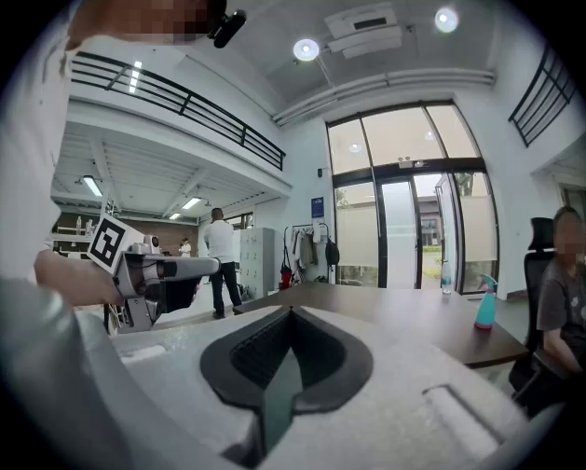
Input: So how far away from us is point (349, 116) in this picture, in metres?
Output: That's 2.887 m.
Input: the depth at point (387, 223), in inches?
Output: Somewhere near 97.3 in.
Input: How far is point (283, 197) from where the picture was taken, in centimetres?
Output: I'd say 341.3 cm.
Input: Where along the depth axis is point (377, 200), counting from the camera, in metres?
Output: Somewhere near 2.538 m.
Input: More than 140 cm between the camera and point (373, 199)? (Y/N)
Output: Y
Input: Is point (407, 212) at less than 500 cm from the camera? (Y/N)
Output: Y
